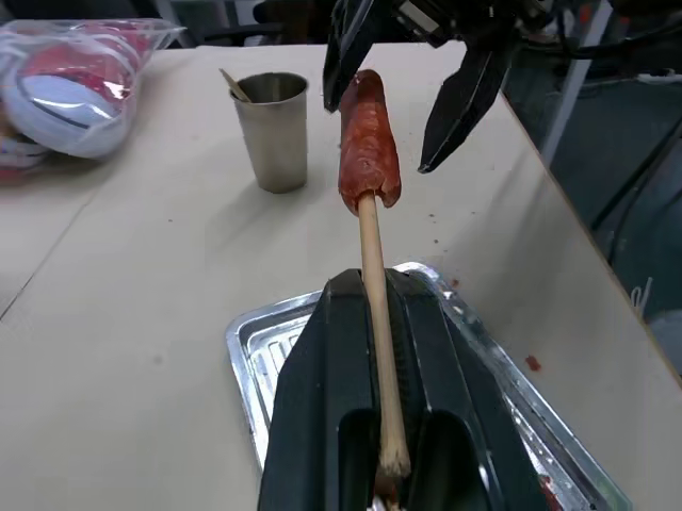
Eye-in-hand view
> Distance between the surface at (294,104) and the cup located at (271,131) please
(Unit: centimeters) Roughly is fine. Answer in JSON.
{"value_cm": 3}
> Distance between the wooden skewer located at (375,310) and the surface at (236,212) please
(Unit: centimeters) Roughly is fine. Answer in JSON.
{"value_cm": 29}
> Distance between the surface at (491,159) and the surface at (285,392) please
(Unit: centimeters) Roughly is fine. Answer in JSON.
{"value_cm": 38}
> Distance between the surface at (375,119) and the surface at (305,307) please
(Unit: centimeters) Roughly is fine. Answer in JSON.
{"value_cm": 15}
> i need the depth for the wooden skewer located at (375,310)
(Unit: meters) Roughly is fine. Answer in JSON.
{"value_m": 0.08}
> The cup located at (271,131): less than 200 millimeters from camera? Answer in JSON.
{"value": false}
